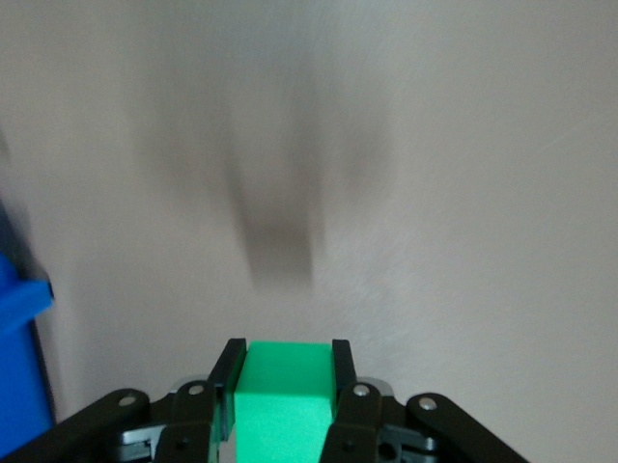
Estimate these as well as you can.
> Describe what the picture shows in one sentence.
A black two-fingered gripper holds a green block in front of a plain greyish surface with a blurry shadow on it, and a blue object is partly visible at the left.
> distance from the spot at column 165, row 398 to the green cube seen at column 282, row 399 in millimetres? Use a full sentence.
Between the spot at column 165, row 398 and the green cube seen at column 282, row 399, the distance is 38 mm.
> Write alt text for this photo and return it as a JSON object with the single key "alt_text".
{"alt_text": "A black robot gripper holding a bright green block above a plain grey surface, with part of a blue object at the left edge."}
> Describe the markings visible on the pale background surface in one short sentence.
It is mostly plain, with a soft, blurry dark shadow near the upper middle.
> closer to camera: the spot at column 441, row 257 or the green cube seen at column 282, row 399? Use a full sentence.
In this photo, of the spot at column 441, row 257 and the green cube seen at column 282, row 399, the one closer to the camera is the green cube seen at column 282, row 399.
